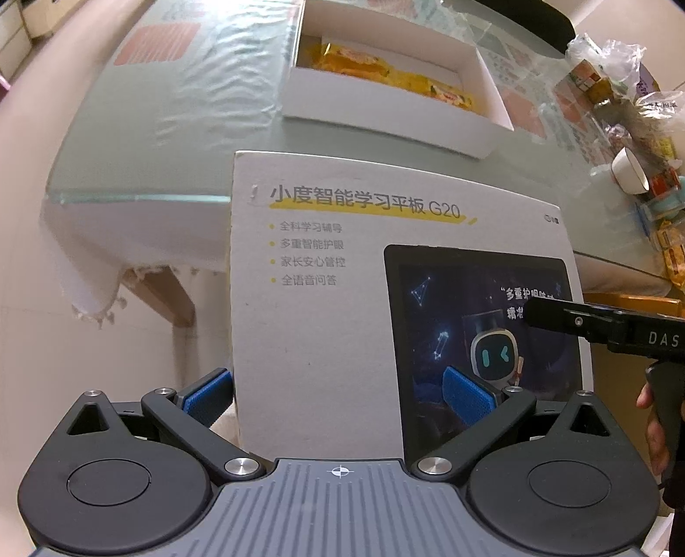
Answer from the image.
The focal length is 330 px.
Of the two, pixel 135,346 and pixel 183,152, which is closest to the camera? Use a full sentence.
From the camera's viewpoint, the closer of pixel 135,346 and pixel 183,152 is pixel 183,152.
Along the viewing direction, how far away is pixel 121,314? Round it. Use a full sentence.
In this image, the depth of pixel 121,314 is roughly 34 inches.
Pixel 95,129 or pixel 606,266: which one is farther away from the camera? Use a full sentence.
Between pixel 95,129 and pixel 606,266, the one lying at greater depth is pixel 606,266.
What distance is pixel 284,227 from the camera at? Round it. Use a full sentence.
Looking through the camera, pixel 284,227 is about 6 inches away.
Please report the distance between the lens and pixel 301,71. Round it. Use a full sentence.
The depth of pixel 301,71 is 10 inches.
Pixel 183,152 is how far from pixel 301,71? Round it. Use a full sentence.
The estimated distance from pixel 183,152 to pixel 301,71 is 5 inches.
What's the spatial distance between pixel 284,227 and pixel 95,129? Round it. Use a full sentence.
The Euclidean distance from pixel 284,227 to pixel 95,129 measures 11 inches.
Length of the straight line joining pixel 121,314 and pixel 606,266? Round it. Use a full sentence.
Between pixel 121,314 and pixel 606,266, the distance is 49 inches.
